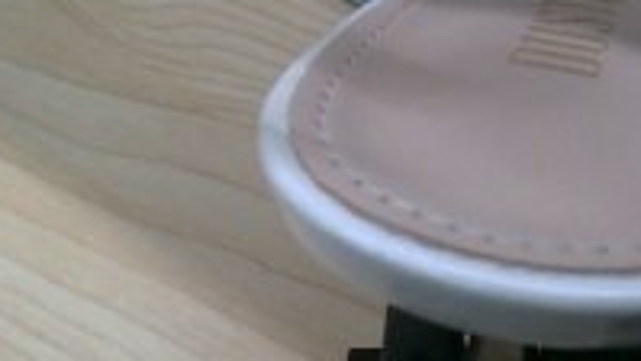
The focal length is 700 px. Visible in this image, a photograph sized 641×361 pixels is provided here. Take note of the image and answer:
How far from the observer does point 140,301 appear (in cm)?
16.6

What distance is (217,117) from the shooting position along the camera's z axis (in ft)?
0.618

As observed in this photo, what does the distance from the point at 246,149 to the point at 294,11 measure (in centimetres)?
4.5

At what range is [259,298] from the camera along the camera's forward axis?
0.162 metres

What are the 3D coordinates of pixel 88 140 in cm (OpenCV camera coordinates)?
(-5.7, -0.9, 19.1)

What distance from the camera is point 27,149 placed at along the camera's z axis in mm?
193

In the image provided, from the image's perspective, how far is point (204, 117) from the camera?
18.9 centimetres

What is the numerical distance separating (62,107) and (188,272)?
0.198 ft

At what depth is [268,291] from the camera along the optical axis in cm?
16.2

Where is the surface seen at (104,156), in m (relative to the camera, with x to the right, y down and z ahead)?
(-0.053, -0.005, 0.188)

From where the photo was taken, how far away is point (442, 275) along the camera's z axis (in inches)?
2.62

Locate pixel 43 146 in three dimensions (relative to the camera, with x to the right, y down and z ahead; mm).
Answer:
(-68, -8, 192)

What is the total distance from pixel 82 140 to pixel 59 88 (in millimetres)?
19

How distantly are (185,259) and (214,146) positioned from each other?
3.1 cm

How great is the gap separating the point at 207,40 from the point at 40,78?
0.045 metres

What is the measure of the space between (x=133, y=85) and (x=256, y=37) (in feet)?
0.113

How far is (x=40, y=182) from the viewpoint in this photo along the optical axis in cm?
18.7

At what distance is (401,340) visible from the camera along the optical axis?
77mm
